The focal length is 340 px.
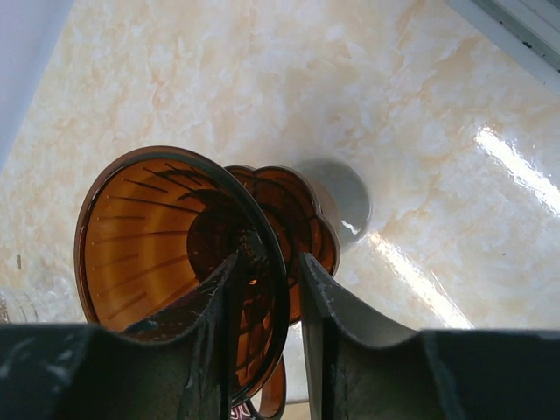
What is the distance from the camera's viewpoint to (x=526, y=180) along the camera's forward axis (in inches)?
9.86

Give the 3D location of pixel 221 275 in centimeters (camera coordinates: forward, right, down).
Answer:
(11.2, -1.9, 2.0)

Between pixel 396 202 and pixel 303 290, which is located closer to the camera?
pixel 303 290

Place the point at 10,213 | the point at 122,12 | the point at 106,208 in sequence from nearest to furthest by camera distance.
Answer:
the point at 106,208 → the point at 122,12 → the point at 10,213

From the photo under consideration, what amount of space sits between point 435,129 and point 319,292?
22.5 cm

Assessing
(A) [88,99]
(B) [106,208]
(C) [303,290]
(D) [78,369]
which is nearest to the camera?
(D) [78,369]

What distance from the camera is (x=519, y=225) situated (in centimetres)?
25.6

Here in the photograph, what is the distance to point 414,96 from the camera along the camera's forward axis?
27.4cm

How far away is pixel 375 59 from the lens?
0.28 metres

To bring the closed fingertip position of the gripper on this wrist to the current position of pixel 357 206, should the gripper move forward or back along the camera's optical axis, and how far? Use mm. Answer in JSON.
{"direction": "forward", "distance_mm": 156}

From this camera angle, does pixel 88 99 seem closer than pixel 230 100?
No

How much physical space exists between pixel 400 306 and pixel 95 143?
404 millimetres

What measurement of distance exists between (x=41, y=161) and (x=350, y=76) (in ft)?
1.47

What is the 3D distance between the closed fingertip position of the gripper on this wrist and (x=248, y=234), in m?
0.03

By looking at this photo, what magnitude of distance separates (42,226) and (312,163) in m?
0.43

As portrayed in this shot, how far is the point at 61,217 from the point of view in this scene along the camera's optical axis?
19.04 inches

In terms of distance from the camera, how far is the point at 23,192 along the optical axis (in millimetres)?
514

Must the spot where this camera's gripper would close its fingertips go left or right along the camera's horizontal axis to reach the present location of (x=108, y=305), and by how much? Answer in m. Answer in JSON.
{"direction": "left", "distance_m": 0.076}

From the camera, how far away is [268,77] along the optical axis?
323mm

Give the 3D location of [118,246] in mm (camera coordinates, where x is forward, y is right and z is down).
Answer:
(162, -77, 16)

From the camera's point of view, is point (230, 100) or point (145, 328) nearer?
point (145, 328)

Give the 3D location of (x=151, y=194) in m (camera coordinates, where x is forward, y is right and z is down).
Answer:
(0.157, -0.059, -0.008)

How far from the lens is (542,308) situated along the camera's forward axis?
25.8 centimetres

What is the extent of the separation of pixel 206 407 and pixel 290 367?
0.32 meters

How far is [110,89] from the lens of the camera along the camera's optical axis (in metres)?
0.41

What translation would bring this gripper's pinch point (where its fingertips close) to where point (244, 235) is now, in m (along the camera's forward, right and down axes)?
(0.027, -0.014, -0.008)

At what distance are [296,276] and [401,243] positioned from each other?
16.4 cm
